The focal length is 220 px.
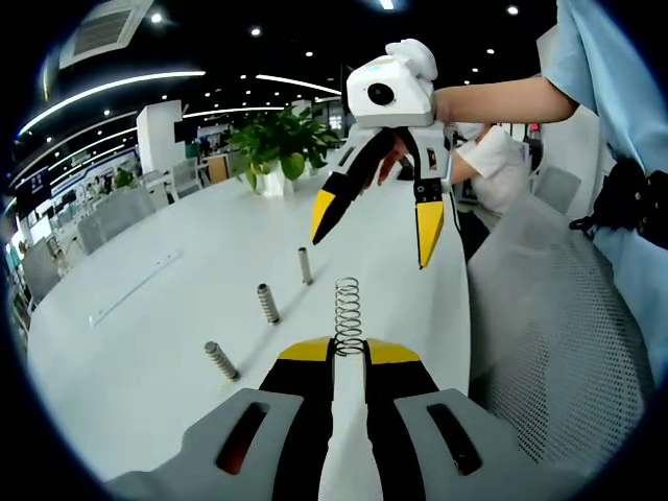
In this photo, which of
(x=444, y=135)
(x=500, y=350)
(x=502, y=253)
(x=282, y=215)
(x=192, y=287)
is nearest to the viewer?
(x=444, y=135)

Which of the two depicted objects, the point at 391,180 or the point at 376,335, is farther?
the point at 391,180

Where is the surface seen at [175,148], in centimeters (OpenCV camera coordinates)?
(-365.0, -209.8, 349.0)

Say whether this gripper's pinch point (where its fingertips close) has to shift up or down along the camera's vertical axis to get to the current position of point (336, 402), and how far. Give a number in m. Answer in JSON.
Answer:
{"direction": "down", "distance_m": 0.086}

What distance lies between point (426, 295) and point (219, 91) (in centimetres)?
645.7

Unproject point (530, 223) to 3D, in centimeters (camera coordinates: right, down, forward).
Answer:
(24.5, -2.7, 20.9)

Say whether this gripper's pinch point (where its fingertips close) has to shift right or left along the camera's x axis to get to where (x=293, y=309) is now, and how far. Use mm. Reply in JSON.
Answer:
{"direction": "left", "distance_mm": 67}

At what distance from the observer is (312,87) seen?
16.310 ft

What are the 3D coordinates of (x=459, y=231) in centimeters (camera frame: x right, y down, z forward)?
(25.7, -2.9, 43.5)

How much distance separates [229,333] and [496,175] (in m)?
0.96

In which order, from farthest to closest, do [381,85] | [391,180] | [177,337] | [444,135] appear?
[391,180], [177,337], [444,135], [381,85]

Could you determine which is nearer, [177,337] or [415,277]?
[177,337]

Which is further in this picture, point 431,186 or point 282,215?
point 282,215

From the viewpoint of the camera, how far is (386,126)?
0.617 feet

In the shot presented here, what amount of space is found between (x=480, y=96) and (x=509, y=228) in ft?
0.61

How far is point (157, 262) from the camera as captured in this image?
1.258 ft

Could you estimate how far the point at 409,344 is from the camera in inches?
8.51

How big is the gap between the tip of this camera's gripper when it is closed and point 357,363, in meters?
0.11

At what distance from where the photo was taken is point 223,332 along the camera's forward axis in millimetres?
236

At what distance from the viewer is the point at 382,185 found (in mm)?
777

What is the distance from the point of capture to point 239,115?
5.06 metres

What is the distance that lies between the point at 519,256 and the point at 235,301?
0.40m

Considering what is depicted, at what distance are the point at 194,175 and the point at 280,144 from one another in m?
2.82

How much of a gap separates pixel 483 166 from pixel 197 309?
942 mm

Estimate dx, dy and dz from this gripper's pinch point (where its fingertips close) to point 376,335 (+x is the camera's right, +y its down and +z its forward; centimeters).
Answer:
(3.5, 4.4, 11.7)

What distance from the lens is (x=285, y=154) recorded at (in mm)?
613

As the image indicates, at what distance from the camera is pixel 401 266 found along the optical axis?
34.3 cm
